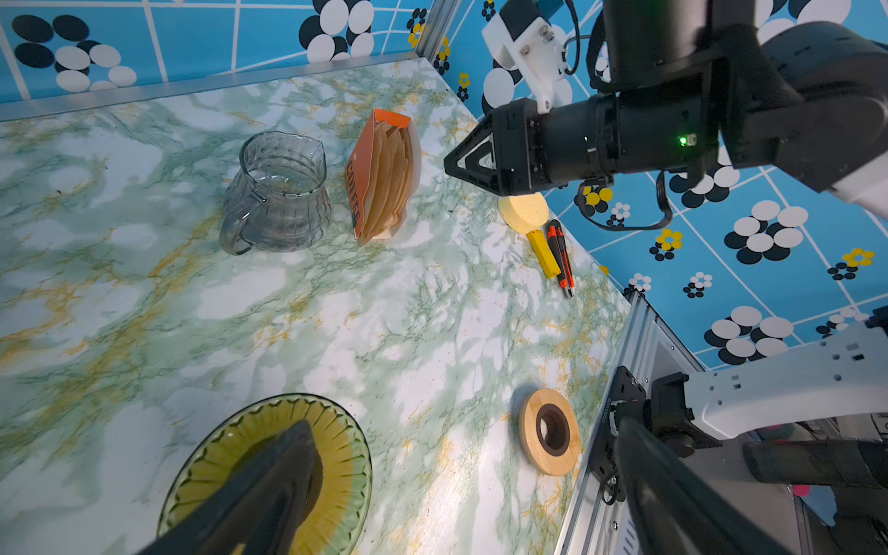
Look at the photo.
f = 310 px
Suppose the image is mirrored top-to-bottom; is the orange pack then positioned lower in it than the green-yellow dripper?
yes
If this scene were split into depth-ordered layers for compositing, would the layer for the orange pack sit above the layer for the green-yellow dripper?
no
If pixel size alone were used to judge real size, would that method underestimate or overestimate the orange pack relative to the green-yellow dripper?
underestimate
